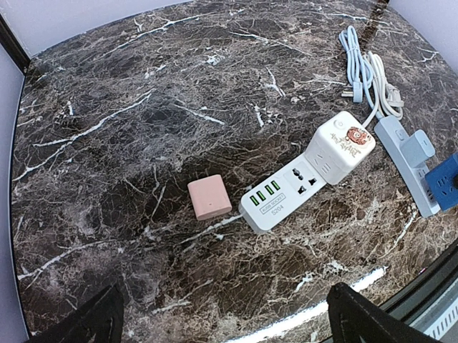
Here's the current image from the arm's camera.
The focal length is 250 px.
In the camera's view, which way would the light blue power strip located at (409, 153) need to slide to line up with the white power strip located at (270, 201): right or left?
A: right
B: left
B: left
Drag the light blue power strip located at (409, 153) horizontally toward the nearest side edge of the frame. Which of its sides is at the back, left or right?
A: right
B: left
B: left
